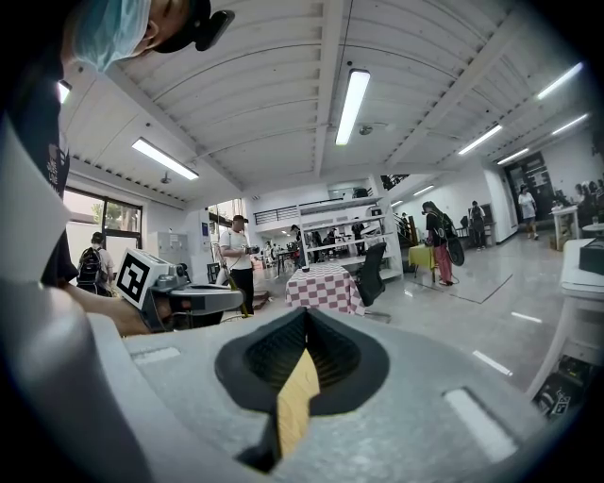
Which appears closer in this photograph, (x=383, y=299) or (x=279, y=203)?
(x=383, y=299)

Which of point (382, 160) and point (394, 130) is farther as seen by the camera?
point (382, 160)

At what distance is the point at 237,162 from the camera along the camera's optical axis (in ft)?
8.382

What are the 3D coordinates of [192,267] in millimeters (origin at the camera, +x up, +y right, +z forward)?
(-765, -2937, 3134)

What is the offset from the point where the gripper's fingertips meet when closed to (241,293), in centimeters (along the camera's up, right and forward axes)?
(-3.3, -9.0, 9.5)

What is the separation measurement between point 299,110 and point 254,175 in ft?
6.393

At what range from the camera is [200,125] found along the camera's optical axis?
4.716 ft

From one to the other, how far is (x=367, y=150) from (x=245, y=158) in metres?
2.645

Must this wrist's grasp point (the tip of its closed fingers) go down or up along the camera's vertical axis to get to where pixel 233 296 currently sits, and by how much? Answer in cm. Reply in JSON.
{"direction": "down", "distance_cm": 3.5}

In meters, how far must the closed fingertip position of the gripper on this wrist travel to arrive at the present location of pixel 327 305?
1.388

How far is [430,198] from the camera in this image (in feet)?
12.748

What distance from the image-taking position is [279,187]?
3479 mm

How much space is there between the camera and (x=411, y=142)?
7.469ft

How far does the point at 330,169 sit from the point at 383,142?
141.1cm

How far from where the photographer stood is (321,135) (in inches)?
79.09

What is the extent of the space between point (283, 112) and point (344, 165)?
7.366 ft

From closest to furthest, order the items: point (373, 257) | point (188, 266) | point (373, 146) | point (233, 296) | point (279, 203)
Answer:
point (233, 296), point (373, 257), point (373, 146), point (188, 266), point (279, 203)

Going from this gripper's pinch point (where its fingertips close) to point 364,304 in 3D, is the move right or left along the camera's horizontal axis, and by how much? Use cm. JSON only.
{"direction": "right", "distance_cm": 61.0}

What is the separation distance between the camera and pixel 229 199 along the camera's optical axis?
3505 millimetres

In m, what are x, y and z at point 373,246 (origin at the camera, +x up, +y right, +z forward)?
(-0.082, 0.664, 1.298)

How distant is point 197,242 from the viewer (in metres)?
4.015

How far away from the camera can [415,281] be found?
247.0 centimetres

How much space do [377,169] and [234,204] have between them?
481.6 cm

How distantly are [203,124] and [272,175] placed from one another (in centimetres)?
202.9

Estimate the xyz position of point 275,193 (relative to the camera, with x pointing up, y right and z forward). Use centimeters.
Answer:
(148.7, -97.9, 460.3)

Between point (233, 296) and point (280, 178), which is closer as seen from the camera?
point (233, 296)

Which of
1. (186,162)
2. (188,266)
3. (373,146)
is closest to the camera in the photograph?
(186,162)
